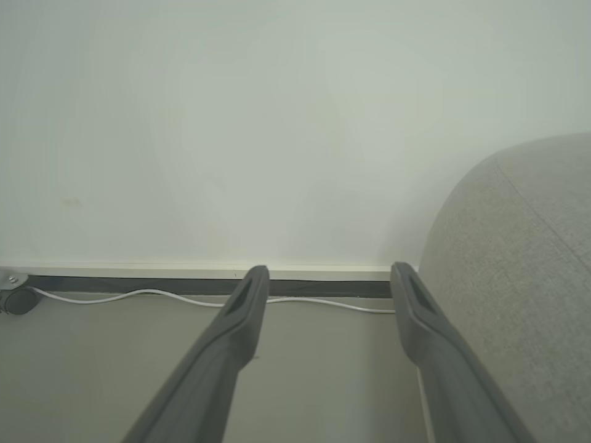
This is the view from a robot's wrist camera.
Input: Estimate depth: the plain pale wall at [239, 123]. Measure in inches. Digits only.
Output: 16.7
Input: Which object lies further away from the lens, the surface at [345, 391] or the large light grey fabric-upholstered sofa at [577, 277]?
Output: surface at [345, 391]
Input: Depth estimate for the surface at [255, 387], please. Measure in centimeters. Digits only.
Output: 43.5
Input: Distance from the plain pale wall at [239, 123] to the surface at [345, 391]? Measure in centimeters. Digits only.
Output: 40.0
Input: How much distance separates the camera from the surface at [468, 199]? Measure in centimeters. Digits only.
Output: 23.7
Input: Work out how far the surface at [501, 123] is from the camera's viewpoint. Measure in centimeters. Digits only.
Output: 36.4
